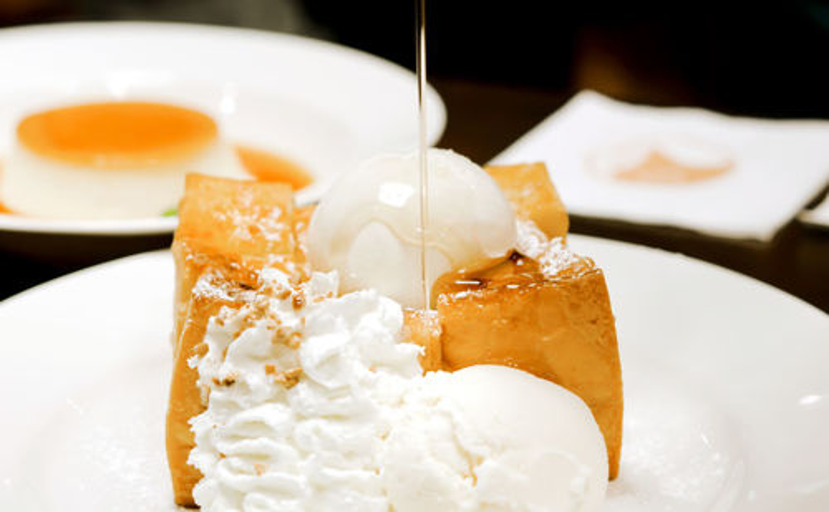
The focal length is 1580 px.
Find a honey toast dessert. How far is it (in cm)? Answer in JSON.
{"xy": [450, 337], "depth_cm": 41.2}
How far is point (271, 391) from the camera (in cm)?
38.6
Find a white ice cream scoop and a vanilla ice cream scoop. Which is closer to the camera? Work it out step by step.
White ice cream scoop: at (494, 446), depth ~ 38.3 cm
Vanilla ice cream scoop: at (392, 224), depth ~ 42.6 cm
Depths: 38.3 < 42.6
Answer: white ice cream scoop
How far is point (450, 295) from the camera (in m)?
0.416
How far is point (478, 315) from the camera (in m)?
0.412
